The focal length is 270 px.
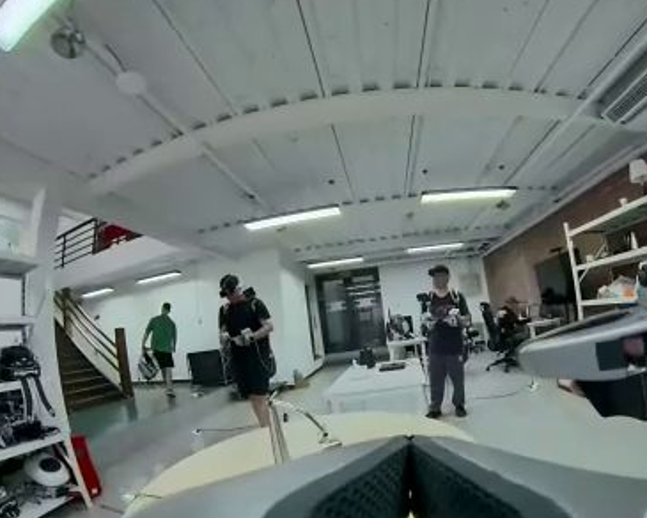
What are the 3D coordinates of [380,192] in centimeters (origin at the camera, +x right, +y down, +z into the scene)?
(78.7, -98.3, 386.0)

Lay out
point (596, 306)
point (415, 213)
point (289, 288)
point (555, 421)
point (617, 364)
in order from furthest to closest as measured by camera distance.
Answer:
1. point (289, 288)
2. point (415, 213)
3. point (596, 306)
4. point (555, 421)
5. point (617, 364)

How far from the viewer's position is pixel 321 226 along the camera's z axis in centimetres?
495.5

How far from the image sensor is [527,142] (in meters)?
2.405

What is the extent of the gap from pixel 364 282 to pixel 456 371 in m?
3.158

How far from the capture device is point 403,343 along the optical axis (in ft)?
12.824

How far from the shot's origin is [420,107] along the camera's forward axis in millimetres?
1965

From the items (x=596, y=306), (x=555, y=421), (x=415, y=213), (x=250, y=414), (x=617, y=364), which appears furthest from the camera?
(x=415, y=213)

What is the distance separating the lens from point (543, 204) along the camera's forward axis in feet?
11.909

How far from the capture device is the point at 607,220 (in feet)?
5.866

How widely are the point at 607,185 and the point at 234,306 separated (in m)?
4.623

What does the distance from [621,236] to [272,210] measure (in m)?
4.729

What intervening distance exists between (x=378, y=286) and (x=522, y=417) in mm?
3726

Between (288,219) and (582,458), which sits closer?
(582,458)

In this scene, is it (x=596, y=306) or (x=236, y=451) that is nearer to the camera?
(x=236, y=451)

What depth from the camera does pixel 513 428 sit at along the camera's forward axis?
1660 millimetres

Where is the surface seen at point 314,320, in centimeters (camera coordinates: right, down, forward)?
(-21.8, 129.2, 572.6)

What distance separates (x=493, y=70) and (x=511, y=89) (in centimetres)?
31.6

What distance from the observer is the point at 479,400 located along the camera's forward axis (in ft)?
8.265

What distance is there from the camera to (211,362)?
15.947ft

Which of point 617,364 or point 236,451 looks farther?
point 236,451

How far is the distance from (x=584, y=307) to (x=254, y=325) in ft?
13.382

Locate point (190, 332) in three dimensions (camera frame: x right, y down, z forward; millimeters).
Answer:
(-2781, 1402, 5422)
